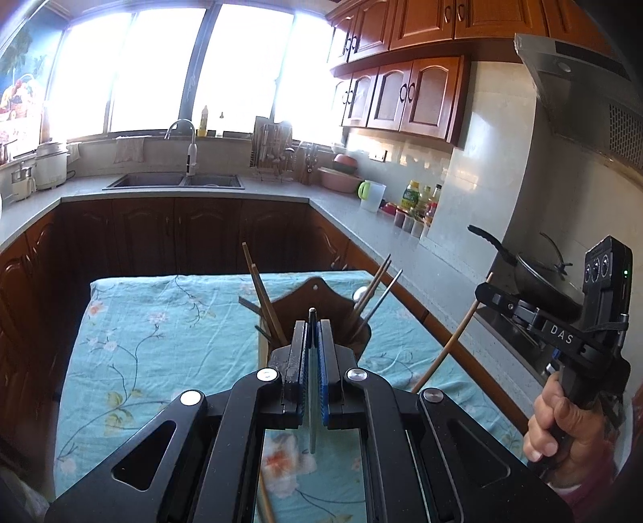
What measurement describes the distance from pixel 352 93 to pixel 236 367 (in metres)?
1.602

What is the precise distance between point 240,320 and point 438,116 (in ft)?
3.290

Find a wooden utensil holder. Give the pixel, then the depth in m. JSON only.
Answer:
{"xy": [322, 300], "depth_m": 0.344}

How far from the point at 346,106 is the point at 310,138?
17.38 inches

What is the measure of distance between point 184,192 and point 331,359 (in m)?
1.184

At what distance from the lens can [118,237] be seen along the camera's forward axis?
38.81 inches

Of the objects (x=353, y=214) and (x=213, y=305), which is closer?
(x=213, y=305)

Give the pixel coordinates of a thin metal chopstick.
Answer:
(312,382)

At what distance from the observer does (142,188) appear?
100.6 cm

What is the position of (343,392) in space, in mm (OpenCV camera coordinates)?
(11, 43, 76)

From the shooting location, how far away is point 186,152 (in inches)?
54.11

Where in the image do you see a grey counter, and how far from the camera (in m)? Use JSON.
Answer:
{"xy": [362, 217], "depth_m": 1.158}

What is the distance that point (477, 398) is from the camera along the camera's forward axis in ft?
1.206

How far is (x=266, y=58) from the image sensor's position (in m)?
1.325

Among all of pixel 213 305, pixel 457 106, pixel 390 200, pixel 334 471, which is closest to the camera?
pixel 334 471

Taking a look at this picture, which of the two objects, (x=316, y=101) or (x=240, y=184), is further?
(x=316, y=101)

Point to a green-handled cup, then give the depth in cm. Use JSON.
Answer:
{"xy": [372, 195], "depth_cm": 128.5}

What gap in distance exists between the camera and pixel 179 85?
1.196m

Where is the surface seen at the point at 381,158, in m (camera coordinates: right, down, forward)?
(0.485, -0.710, 1.516)

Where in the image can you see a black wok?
(539, 278)

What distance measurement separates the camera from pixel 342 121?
56.11 inches

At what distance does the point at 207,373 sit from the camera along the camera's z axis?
1.138ft

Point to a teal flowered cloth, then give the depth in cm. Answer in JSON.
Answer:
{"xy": [133, 334], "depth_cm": 36.1}
